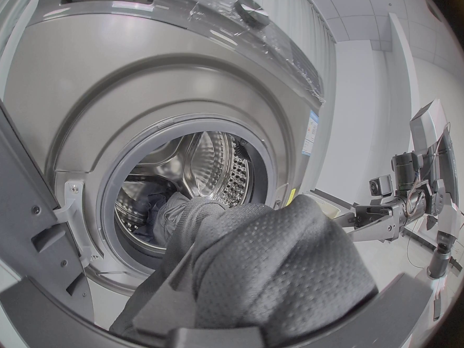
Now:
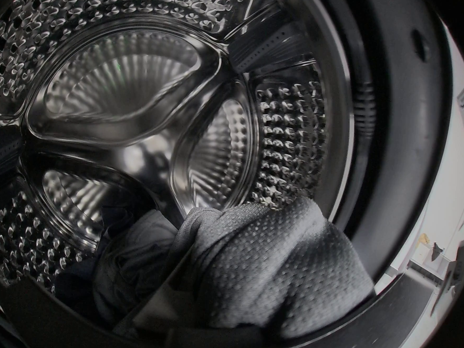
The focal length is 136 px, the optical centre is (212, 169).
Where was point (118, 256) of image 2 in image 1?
[165, 213]
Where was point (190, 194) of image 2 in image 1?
[193, 181]
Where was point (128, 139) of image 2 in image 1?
[159, 161]
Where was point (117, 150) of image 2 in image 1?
[154, 166]
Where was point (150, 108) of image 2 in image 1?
[167, 144]
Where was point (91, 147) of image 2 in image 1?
[141, 167]
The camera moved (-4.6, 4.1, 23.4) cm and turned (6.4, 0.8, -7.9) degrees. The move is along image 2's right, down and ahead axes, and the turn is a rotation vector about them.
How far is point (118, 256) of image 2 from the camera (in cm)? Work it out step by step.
Match in image 1: (165, 213)
Lens distortion: too large to triangulate
Depth ~ 13.9 cm
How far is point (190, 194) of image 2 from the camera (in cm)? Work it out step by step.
Match in image 1: (193, 181)
Lens distortion: small
With the camera's turn undone = (193, 181) rotated by (-6.4, -0.8, 7.9) degrees = (188, 194)
Disparity in x = 188 - 190 = -2 px, too small to triangulate
Depth ~ 26.5 cm
